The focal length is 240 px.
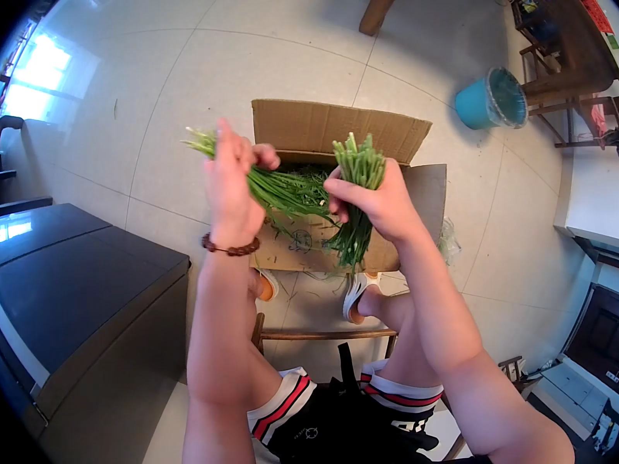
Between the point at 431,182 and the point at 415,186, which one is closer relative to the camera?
the point at 431,182

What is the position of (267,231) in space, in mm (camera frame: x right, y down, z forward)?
(-98, 0, 547)

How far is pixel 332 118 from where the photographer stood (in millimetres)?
420

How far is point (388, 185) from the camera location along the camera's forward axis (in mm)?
249

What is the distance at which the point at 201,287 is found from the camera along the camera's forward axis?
24.7cm

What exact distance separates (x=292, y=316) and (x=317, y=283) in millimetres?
179

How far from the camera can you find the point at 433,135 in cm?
82.0

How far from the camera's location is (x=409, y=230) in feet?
0.84

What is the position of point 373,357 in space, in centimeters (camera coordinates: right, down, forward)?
(30.4, 62.9, 103.4)

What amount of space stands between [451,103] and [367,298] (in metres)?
0.89

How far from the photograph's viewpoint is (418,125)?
0.42 metres

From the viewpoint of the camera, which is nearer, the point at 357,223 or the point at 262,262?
the point at 357,223

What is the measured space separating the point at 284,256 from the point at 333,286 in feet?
1.39

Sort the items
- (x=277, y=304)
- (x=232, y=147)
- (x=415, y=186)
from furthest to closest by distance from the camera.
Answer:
(x=277, y=304) → (x=415, y=186) → (x=232, y=147)

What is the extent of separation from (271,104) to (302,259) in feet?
1.14

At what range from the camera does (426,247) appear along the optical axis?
0.871ft

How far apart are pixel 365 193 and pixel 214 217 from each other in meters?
0.16

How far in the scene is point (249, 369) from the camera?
301 mm

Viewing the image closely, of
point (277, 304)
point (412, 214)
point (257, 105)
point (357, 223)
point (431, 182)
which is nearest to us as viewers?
point (412, 214)

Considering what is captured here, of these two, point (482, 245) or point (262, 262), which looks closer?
point (262, 262)

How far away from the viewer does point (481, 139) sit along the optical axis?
817 mm

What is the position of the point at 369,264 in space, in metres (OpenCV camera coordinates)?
(0.139, 0.077, 0.545)

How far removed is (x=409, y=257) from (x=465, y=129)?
897 millimetres
